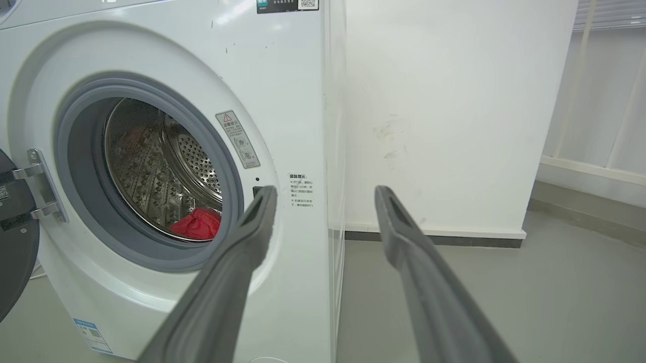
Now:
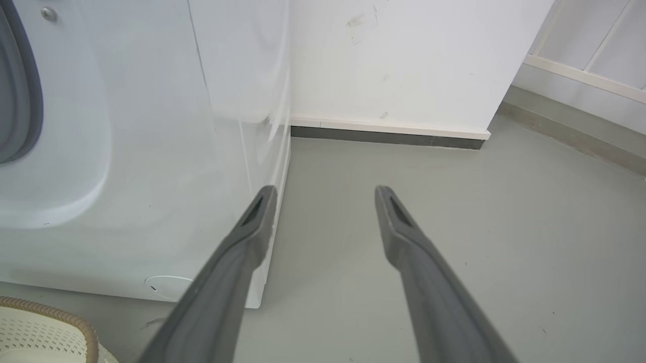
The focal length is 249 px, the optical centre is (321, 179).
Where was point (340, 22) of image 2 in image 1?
[381, 157]
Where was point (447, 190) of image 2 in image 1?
[492, 289]
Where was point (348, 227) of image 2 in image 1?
[401, 324]
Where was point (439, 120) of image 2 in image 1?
[474, 223]
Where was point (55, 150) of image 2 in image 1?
hidden
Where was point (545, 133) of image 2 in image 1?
[587, 227]
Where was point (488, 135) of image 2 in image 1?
[524, 235]
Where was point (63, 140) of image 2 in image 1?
hidden
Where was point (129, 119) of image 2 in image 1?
[287, 251]
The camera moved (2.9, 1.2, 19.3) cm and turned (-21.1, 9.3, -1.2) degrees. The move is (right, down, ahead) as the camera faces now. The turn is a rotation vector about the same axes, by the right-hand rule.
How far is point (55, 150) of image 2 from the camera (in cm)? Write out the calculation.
Match in image 1: hidden, so can't triangulate
Depth ≈ 22.7 cm
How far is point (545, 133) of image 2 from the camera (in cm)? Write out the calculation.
Match in image 1: (587, 227)
Lens distortion: too large to triangulate
Depth ≈ 103.5 cm
